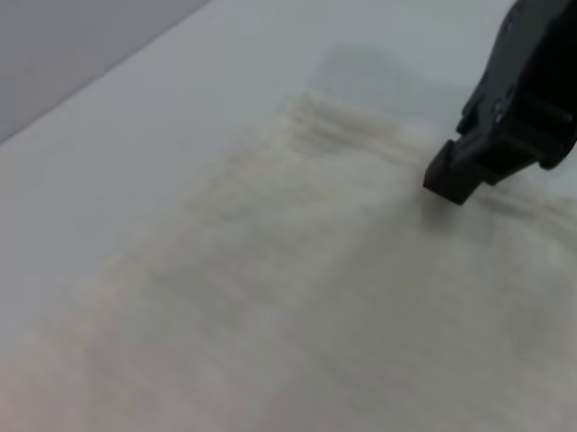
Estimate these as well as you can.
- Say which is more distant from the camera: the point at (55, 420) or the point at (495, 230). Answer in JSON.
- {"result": "point at (495, 230)"}
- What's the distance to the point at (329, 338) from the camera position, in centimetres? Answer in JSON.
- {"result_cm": 35.5}
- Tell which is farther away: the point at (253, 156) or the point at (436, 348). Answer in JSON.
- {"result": "point at (253, 156)"}
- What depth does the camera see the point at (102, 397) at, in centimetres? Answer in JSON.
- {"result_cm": 33.9}
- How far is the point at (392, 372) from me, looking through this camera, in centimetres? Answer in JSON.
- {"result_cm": 34.2}
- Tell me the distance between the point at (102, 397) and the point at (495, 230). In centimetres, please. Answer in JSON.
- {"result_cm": 20.9}
